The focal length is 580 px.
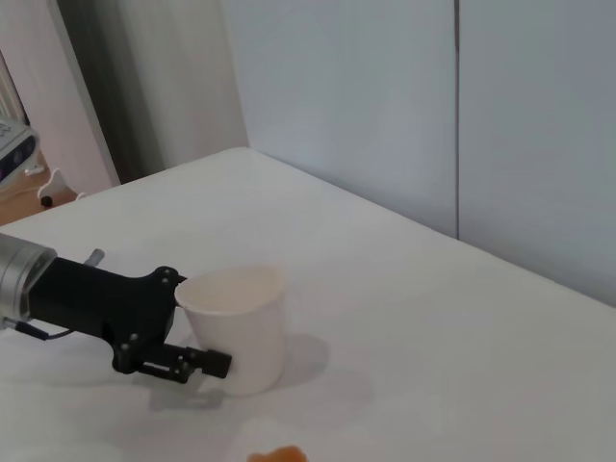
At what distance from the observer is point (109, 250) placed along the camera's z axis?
2.191 feet

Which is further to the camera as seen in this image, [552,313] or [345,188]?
[345,188]

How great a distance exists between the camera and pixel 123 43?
159.6 cm

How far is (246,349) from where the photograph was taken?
405 mm

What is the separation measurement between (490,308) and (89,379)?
1.098 feet

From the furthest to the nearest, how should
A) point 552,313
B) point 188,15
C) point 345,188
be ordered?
point 188,15 → point 345,188 → point 552,313

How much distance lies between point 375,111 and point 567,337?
0.308 metres

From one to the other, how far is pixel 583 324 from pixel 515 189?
0.430ft

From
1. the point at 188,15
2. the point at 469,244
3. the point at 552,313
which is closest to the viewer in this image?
the point at 552,313

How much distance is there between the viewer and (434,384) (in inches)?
16.77

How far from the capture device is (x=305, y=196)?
2.408 ft

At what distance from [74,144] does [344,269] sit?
1.632 m

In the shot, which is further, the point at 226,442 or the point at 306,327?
the point at 306,327

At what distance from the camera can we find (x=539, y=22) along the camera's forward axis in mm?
444

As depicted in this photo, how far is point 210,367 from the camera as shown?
1.311 feet

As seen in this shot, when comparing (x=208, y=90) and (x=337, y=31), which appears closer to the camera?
(x=337, y=31)

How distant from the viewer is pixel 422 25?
1.759 feet

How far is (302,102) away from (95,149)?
126.2 cm

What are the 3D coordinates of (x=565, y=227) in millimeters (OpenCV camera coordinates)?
(213, -5, 498)

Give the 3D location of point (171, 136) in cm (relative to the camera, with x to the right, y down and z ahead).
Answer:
(-38.4, -26.1, 157.6)

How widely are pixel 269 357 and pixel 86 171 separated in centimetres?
174.8

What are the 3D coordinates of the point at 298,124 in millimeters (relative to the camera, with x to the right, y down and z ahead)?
(-21, -144, 771)

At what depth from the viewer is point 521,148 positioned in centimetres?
50.2
